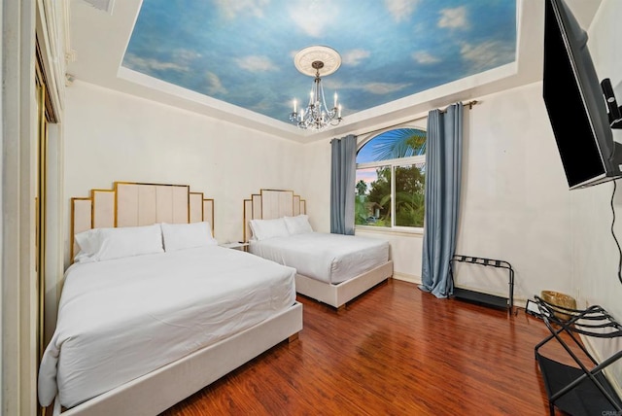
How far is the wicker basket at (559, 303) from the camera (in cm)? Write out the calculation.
Opposite edges: (542, 290), (572, 310)
True size ≈ 35.8 cm
Size in the image = sqrt((572 - 542)^2 + (310 - 290)^2) = 36 px
Focal length ≈ 240 px
Depth = focal length * true size / size in the image = 240 * 35.8 / 36 = 238.7 cm
